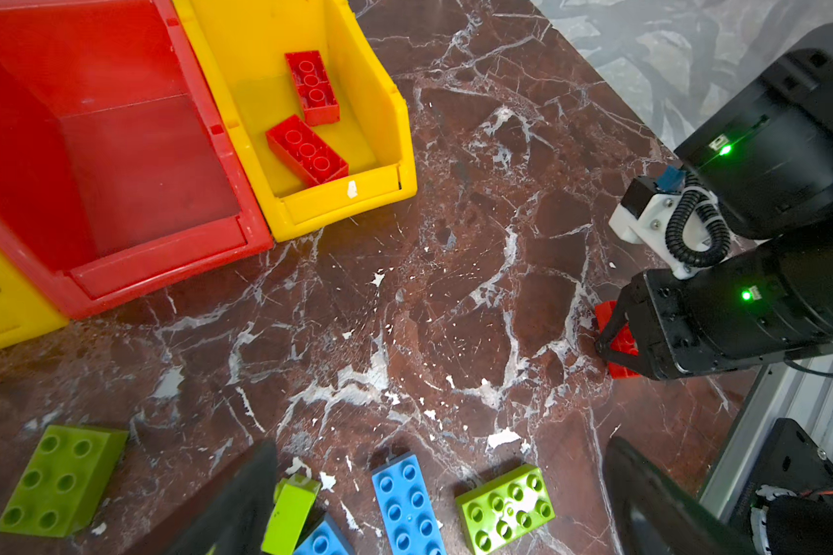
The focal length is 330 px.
Suppose I mirror this picture across its horizontal axis. Would the yellow bin at (249, 21) then appear on the right or left? -> left
To slide the yellow bin at (249, 21) to the horizontal centre of the photo, which way should it move, right or left? -> right
